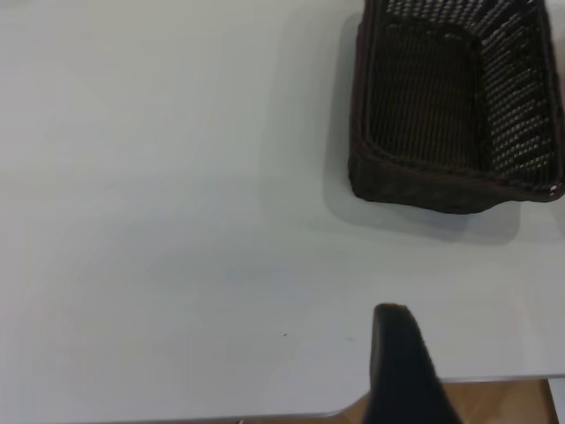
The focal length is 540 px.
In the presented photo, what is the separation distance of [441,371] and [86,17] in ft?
2.140

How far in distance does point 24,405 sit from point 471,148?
49.2cm

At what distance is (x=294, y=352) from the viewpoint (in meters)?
0.474

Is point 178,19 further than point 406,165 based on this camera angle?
Yes

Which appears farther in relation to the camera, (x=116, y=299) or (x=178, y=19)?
(x=178, y=19)

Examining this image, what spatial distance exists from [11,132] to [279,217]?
0.929 ft

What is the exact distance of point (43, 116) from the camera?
0.562 metres

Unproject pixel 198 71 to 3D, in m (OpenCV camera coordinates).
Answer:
(-0.102, -0.167, 0.613)

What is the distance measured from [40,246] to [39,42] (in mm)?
253

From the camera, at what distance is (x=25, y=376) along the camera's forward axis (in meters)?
0.443

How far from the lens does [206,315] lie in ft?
1.580

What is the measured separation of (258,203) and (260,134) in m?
0.085

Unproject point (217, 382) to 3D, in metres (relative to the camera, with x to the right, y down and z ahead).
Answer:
(-0.059, 0.138, 0.455)

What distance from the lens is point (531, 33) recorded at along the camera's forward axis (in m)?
0.567

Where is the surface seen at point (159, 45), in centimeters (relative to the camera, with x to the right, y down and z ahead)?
(-14.8, -19.9, 62.4)

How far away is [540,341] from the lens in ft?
1.651

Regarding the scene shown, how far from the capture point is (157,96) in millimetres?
590

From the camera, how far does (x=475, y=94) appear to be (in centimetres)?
62.6

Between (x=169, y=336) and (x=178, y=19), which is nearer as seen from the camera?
(x=169, y=336)

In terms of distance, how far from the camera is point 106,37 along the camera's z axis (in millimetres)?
622

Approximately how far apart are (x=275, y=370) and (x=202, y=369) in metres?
0.062
